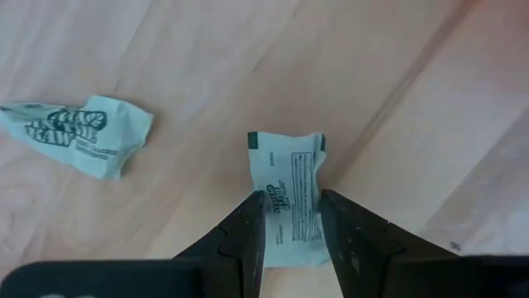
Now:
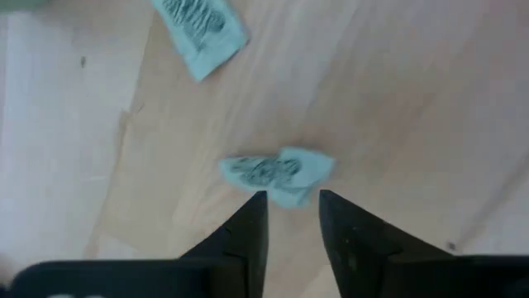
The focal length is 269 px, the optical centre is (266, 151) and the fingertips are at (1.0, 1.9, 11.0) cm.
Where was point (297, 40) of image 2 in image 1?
out of view
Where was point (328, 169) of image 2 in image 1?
[148, 127]
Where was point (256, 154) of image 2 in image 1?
[52, 103]
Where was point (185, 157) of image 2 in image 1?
out of view
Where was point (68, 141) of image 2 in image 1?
out of view
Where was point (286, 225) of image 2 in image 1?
[95, 201]
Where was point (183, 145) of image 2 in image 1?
out of view
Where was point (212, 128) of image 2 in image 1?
out of view
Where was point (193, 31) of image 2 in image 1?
out of view
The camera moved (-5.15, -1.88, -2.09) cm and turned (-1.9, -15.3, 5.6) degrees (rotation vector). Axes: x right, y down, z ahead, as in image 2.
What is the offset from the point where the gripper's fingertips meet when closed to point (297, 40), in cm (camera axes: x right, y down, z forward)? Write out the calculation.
In image 1: out of view, so can't triangulate
Depth ~ 12.8 cm
Right of the camera = (x - centre x) * depth / focal length = (297 - 266) * 12.8 / 269 = 1.5 cm
Down from the camera = (y - centre y) * depth / focal length = (40 - 151) * 12.8 / 269 = -5.3 cm
Offset = (right, down, depth) - fingertips = (1.5, -5.3, 12.8) - (1.0, 1.9, 11.0) = (0.5, -7.2, 1.8) cm
Between the fingers? no
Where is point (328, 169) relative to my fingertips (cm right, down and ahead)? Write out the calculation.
In image 1: (148, 127)
Lens distortion: small
Without the rotation = (148, 127) rotated by (1.9, 15.3, -5.6) degrees = (224, 128)
Shift in x = 224 - 328 = -104 px
Pixels from centre = 224 - 266 = -42 px
Depth = (focal length * move right - pixels from centre * move ahead) / shift = (269 * (-5.15) - (-42) * (-2.09)) / (-104) = (-1385.35 - 87.78) / (-104) = -1473.13 / (-104) = 14.2 cm
Right of the camera = (x - centre x) * depth / focal length = (328 - 266) * 14.2 / 269 = 3.3 cm
Down from the camera = (y - centre y) * depth / focal length = (169 - 151) * 14.2 / 269 = 1.0 cm
Offset = (right, down, depth) - fingertips = (3.3, 1.0, 14.2) - (1.0, 1.9, 11.0) = (2.3, -0.9, 3.2) cm
Between the fingers? no
